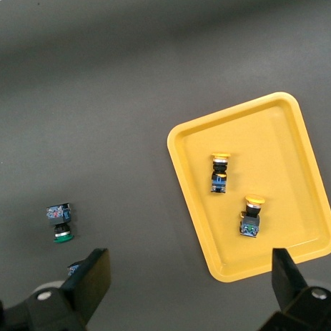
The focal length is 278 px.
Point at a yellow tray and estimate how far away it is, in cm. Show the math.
Position in the image: (287, 152)
Edges: (189, 211), (318, 167)
Size in the image = sqrt((318 - 189)^2 + (211 - 167)^2) = 136 px
Real size ≈ 26.8 cm
Depth = focal length * real size / size in the image = 278 * 26.8 / 136 = 54.8 cm
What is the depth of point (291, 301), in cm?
10.9
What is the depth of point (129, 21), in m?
0.571
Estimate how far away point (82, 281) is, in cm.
12.1
